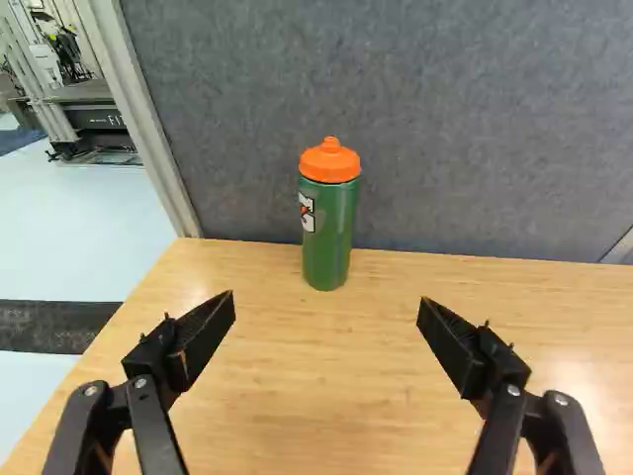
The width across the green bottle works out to 2.6 inches.
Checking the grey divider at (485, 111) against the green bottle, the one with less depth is the green bottle.
